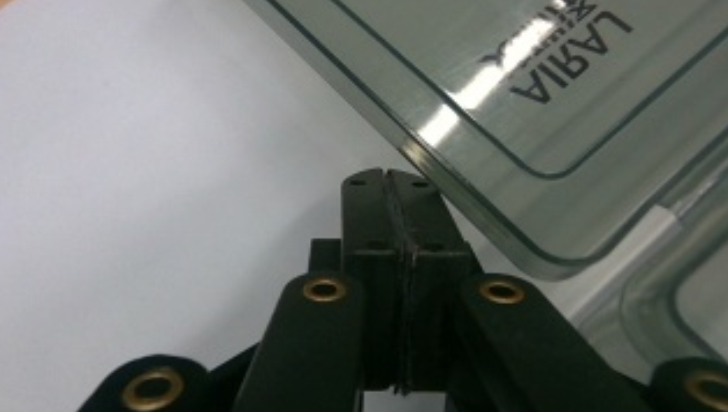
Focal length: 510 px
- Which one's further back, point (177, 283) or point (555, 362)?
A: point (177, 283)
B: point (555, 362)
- A
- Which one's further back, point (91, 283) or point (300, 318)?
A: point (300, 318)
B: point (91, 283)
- B
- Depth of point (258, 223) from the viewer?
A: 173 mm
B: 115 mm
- B
